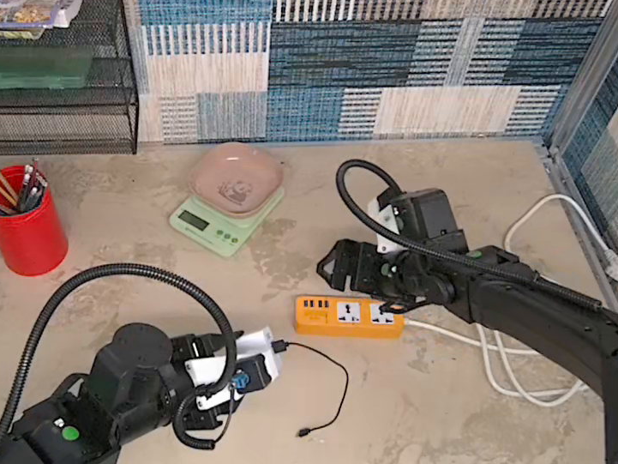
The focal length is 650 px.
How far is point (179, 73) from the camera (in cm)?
114.7
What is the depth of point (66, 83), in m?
0.95
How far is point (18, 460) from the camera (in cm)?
55.1
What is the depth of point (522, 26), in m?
1.08
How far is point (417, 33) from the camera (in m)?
1.10
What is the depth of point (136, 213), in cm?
115.0
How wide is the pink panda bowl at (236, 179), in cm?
15.7
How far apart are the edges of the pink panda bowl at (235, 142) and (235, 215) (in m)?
0.14
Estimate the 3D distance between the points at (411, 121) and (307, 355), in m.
0.66
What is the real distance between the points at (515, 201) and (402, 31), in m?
0.36
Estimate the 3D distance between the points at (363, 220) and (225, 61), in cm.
51.6
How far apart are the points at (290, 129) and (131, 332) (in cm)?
72.3
